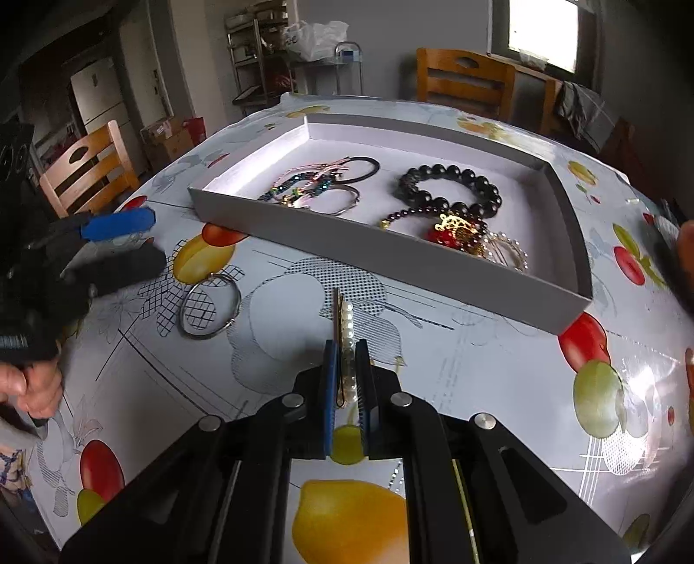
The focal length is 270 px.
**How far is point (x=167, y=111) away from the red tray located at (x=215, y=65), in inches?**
not in frame

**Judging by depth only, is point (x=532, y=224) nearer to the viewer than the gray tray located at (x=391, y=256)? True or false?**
false

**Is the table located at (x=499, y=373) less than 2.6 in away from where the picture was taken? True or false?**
false

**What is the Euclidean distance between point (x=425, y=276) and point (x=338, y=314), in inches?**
2.0 in

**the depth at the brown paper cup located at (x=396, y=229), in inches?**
no brown paper cup in view

